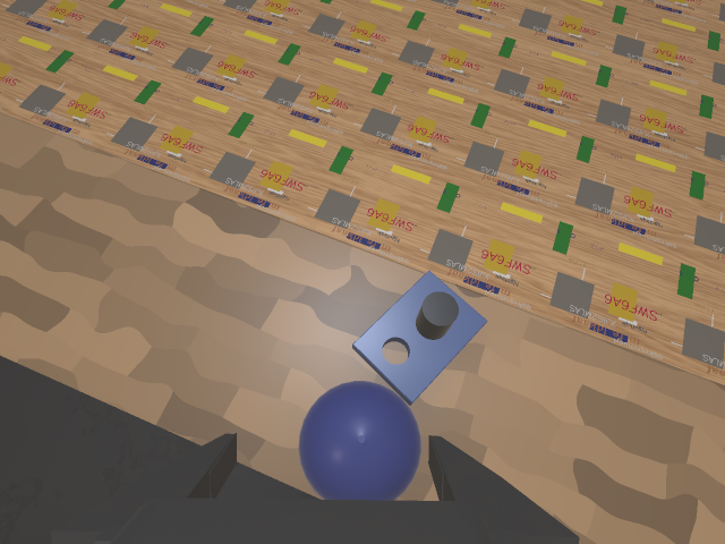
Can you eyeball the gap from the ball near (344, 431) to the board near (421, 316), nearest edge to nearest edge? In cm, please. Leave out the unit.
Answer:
1
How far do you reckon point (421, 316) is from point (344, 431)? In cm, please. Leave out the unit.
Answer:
8
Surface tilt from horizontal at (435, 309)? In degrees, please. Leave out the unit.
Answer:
0
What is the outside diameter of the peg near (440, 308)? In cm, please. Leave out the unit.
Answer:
2
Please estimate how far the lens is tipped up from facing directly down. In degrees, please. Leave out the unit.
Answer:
24
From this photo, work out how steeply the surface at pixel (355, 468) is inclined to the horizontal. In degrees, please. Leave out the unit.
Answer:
23
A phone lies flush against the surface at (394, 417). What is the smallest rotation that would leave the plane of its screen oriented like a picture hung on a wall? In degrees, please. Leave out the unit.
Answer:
52
